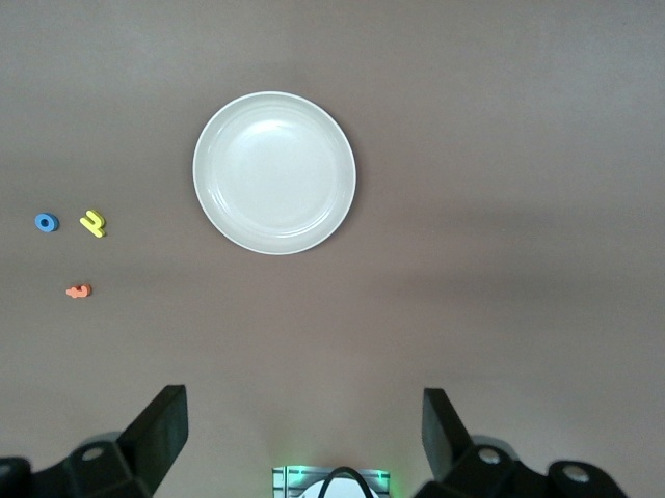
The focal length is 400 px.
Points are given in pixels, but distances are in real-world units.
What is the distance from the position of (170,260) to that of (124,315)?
0.12 meters

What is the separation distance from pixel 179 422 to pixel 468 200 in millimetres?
461

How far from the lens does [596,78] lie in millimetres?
472

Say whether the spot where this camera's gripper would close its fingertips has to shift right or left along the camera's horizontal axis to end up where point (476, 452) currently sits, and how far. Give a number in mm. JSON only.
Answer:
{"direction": "right", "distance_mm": 48}

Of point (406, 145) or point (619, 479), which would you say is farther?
point (619, 479)

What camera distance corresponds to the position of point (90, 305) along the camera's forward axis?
580 mm

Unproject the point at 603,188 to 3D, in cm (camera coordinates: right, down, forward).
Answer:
(34.6, -8.1, 51.4)

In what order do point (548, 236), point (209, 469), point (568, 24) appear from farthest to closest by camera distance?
point (209, 469) → point (548, 236) → point (568, 24)

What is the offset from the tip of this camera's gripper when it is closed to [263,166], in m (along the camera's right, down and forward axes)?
(-0.080, -0.166, 0.343)

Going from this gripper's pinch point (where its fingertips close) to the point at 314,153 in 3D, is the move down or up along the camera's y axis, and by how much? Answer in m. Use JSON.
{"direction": "up", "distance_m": 0.181}

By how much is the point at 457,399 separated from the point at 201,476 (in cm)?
45.4

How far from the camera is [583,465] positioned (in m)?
0.10

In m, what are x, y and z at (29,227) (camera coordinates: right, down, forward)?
(-0.416, -0.031, 0.543)

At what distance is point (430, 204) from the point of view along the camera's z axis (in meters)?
0.52

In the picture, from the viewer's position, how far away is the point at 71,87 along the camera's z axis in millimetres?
484

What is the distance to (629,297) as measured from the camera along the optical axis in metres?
0.56

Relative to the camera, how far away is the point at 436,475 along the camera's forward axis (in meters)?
0.12

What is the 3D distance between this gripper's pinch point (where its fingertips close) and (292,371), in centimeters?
46.8

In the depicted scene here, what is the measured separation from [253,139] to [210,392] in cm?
39.5

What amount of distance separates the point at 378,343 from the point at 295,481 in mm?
306

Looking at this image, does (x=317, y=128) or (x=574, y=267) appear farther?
(x=574, y=267)

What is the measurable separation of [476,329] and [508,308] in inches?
2.13

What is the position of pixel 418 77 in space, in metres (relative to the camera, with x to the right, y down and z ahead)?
(0.099, -0.206, 0.475)

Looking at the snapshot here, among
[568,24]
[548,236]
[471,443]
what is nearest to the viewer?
[471,443]

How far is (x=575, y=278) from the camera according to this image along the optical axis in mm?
555

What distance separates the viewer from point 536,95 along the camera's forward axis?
479mm

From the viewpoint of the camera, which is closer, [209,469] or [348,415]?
[348,415]
